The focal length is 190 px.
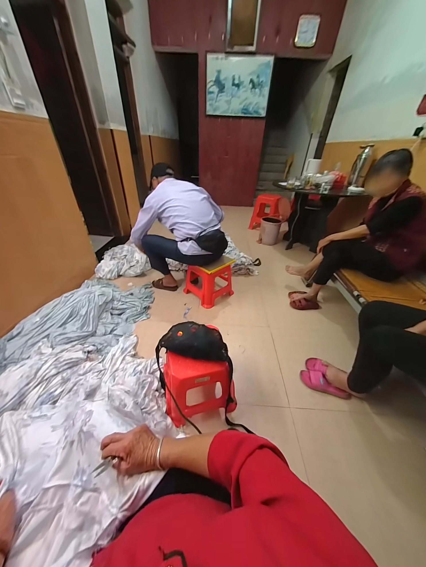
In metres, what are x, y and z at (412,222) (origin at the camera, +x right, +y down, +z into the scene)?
(1.152, -0.353, 1.120)

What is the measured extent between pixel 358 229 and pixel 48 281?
82.82 inches

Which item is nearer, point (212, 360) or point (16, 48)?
point (212, 360)

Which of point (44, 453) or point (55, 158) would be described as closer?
point (44, 453)

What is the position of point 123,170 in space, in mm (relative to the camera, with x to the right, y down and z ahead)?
(-1052, -1333, 2287)

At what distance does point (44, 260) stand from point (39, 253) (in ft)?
0.17

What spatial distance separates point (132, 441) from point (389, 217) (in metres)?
1.65

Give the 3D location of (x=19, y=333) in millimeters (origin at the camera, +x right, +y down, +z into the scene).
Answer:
(-1041, 269, 1048)

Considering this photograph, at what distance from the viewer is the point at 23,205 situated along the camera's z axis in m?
1.20

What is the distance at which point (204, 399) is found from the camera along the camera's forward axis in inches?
37.75

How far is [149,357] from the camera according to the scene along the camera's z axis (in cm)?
111.6

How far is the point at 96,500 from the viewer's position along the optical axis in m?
0.40

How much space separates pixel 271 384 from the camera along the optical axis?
1.04 meters

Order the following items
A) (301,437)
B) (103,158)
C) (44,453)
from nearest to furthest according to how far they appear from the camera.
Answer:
(44,453)
(301,437)
(103,158)

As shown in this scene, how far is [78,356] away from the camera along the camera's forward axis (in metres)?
0.96

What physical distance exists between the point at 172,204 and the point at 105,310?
844mm

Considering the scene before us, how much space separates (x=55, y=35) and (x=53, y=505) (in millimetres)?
2872

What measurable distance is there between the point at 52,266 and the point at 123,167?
4.977 ft

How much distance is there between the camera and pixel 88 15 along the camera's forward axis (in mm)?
1595

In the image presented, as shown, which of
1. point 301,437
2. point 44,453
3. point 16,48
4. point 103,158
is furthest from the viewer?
point 103,158

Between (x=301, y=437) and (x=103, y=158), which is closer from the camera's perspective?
(x=301, y=437)

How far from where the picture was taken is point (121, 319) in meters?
1.35

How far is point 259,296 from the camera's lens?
1.66 m
